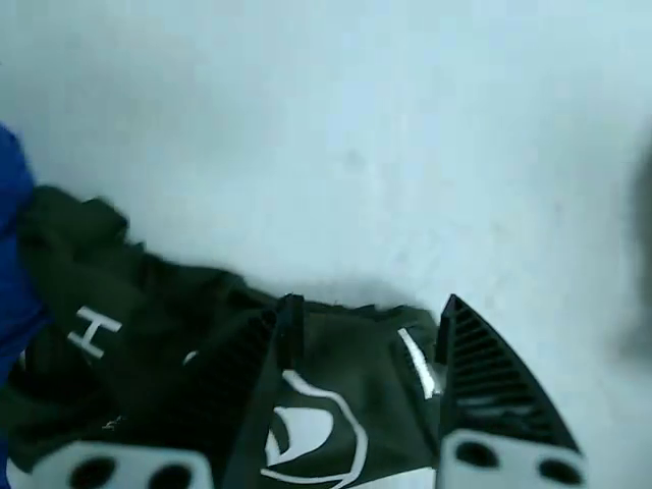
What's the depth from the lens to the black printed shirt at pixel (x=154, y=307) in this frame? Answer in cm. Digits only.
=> 23.0
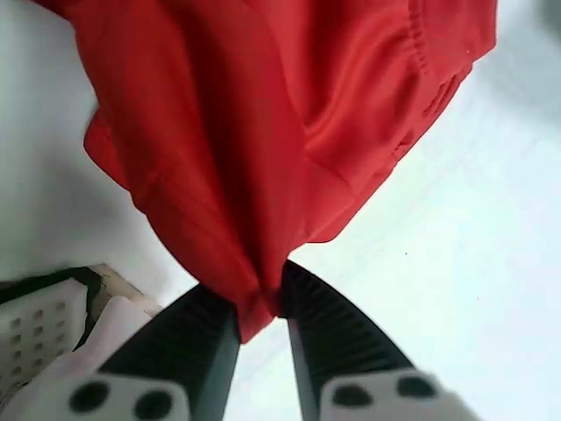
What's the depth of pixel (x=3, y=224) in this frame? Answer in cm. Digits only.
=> 18.2
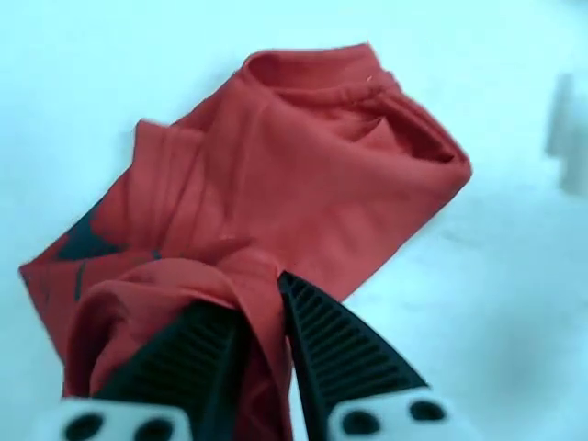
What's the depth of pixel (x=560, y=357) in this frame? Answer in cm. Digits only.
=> 20.6
